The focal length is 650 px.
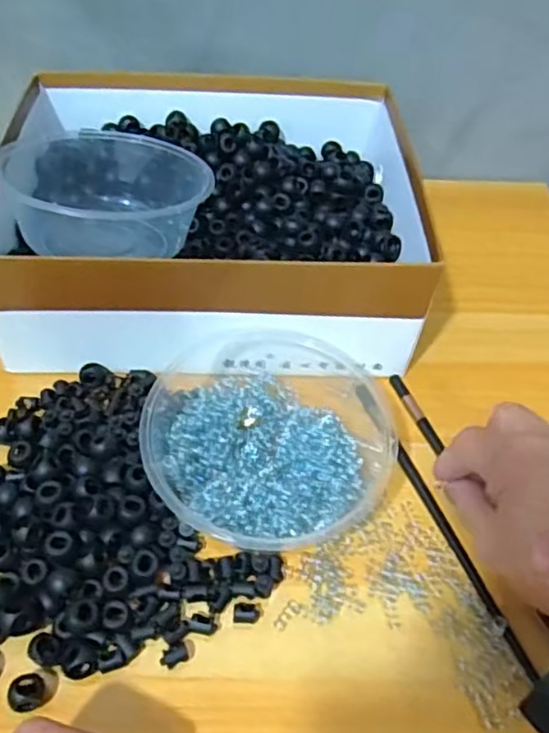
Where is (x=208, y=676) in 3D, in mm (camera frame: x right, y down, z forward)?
(-35, 161, 349)

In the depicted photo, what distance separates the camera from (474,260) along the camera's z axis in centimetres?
56.1

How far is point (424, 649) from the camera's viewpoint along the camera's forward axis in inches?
14.35

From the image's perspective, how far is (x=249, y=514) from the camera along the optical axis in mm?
371

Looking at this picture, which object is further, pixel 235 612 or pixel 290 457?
pixel 290 457

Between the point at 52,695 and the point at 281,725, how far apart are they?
0.116 m

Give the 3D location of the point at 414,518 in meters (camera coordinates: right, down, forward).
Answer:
(0.086, 0.093, 0.410)

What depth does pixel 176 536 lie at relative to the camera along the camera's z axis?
0.382 m

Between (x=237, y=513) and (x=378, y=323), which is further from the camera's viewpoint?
(x=378, y=323)

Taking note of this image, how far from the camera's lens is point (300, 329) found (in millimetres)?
455

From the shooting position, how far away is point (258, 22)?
20.10 inches

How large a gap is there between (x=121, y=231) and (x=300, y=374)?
165 millimetres

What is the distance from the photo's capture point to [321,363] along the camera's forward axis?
18.23 inches

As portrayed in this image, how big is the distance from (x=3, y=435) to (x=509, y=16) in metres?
0.497

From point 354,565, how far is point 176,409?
14.0 cm

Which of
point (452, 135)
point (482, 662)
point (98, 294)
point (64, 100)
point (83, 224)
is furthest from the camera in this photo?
point (452, 135)

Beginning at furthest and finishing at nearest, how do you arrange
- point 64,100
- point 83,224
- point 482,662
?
1. point 64,100
2. point 83,224
3. point 482,662

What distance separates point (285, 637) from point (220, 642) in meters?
0.036

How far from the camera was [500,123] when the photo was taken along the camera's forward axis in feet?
1.911

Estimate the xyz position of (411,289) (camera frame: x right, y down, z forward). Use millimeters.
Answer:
(85, -48, 405)

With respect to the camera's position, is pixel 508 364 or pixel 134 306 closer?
pixel 134 306

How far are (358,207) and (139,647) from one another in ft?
1.162

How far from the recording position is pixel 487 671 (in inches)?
14.14
